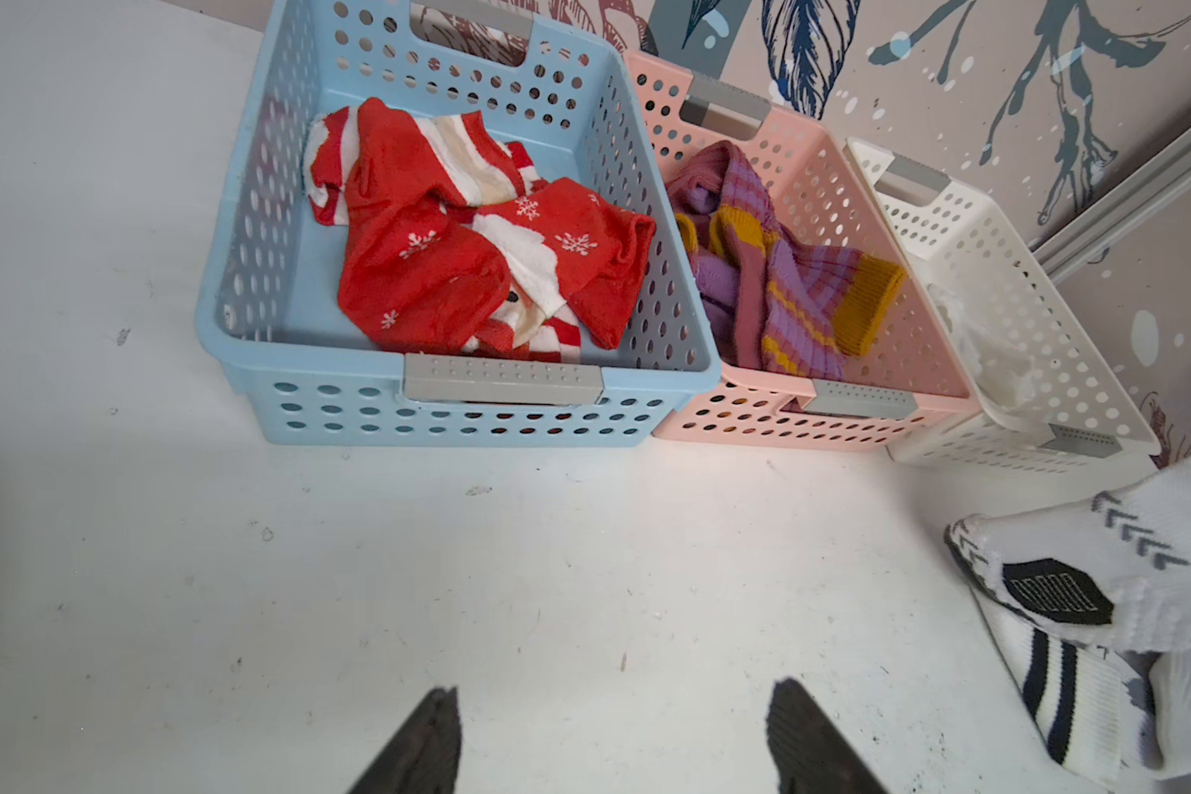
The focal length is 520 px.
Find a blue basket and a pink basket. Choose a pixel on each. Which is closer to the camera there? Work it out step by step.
Blue basket: pixel (496, 396), depth ≈ 20.8 cm
Pink basket: pixel (835, 195), depth ≈ 45.8 cm
Depths: 20.8 < 45.8
Answer: blue basket
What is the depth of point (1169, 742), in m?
0.340
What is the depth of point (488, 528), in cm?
25.9
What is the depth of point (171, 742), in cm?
17.9
